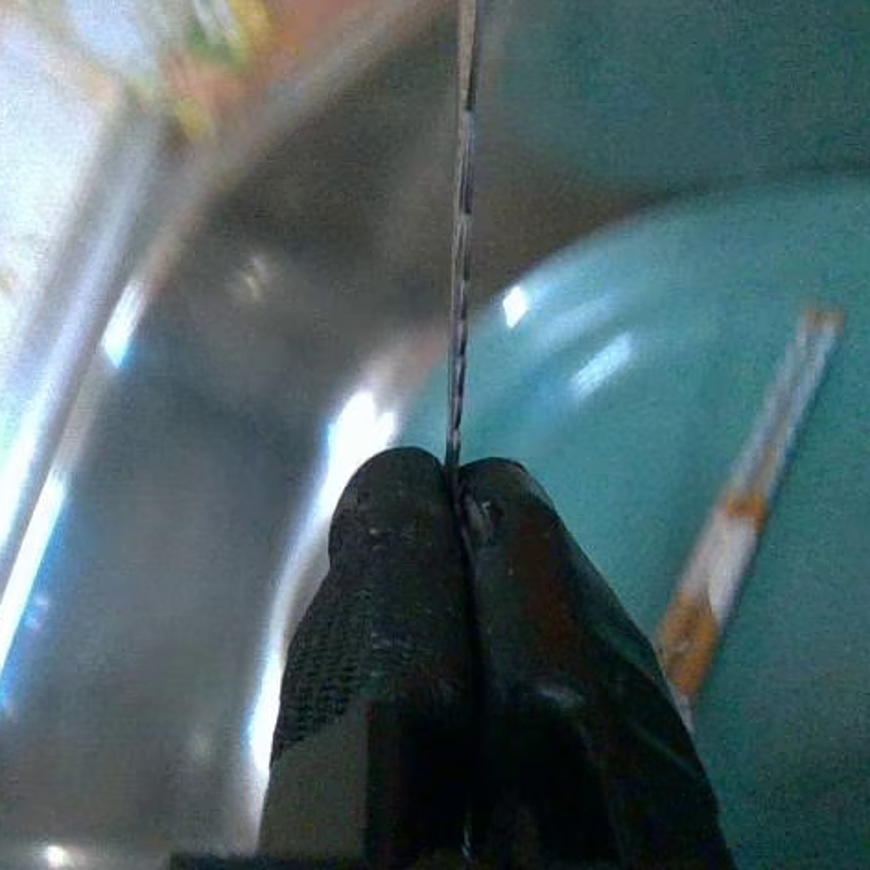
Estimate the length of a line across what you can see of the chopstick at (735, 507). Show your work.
Actual span ≈ 1.4 cm
Edge pixels: (715, 500), (765, 519)
Span in the image = √((765 − 715)² + (519 − 500)²) = 53 px
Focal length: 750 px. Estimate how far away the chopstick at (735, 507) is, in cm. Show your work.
Depth = focal length × actual span ÷ span in the image = 750 × 1.4 ÷ 53 = 19.8 cm
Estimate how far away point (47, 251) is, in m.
0.43
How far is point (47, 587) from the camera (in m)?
0.34
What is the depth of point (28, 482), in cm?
37.2
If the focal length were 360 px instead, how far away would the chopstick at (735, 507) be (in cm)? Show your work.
Depth = focal length × actual span ÷ span in the image = 360 × 1.4 ÷ 53 = 9.5 cm
